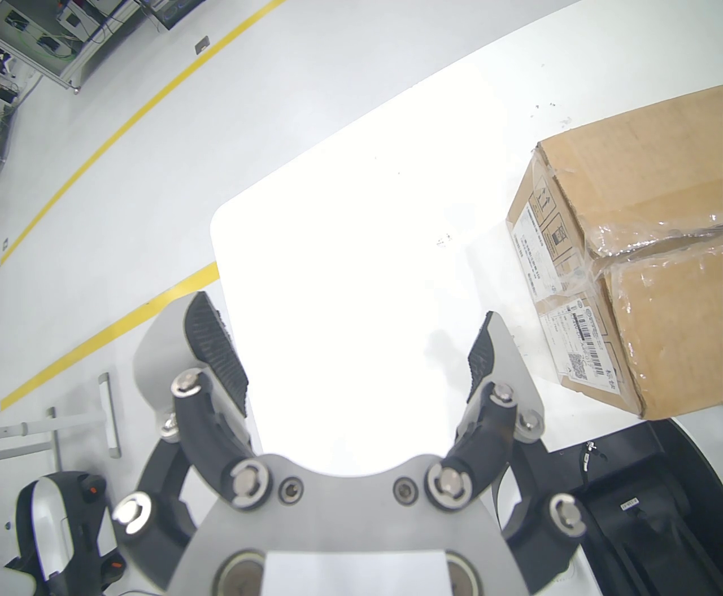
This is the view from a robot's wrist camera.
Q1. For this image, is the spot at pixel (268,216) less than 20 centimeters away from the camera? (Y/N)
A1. N

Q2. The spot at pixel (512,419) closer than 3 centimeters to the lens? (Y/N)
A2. N

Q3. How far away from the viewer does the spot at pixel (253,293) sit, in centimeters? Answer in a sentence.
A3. That's 50.6 centimeters.

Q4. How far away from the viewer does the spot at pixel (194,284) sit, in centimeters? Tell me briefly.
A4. 138.0 centimeters, roughly.

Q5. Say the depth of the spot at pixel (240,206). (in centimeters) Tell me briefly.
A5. About 54.2 centimeters.

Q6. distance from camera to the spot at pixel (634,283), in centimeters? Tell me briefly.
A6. 17.8 centimeters, roughly.

